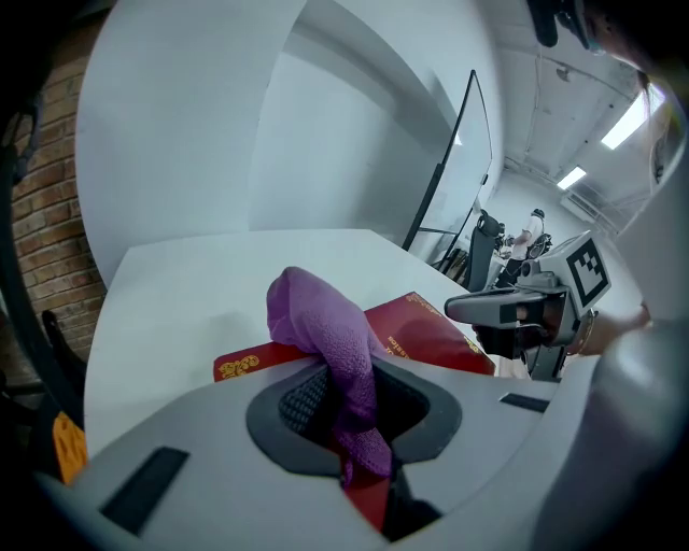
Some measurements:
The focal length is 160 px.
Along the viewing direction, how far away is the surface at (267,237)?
38.8 cm, roughly.
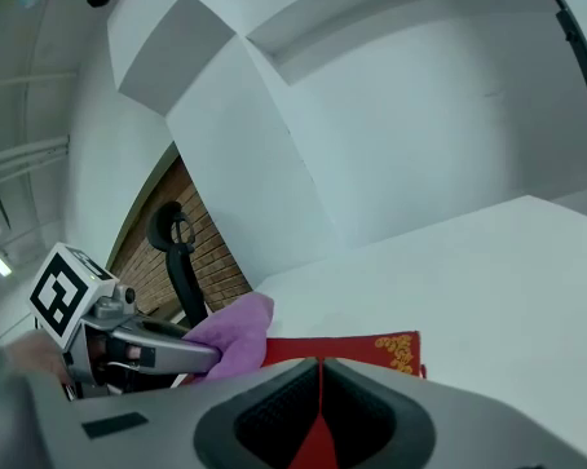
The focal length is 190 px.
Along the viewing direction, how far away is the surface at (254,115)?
50.5 cm, roughly.
